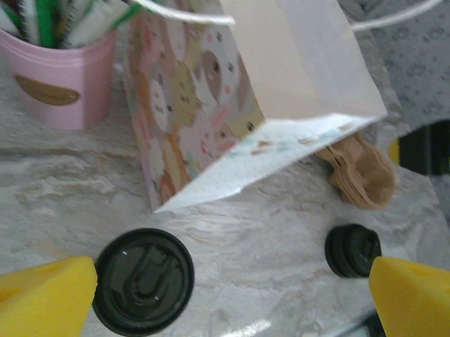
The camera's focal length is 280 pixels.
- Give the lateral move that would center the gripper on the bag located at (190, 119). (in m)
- Best guess: 0.032m left.
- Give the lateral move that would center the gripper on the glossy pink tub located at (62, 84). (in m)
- Best guess: 0.163m left.
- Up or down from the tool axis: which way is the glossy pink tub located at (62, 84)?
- Move up.
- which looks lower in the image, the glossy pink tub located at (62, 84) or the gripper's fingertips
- In the image, the gripper's fingertips appear lower than the glossy pink tub located at (62, 84).
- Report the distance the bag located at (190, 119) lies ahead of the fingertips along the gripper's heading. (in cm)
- Still 13.8cm.
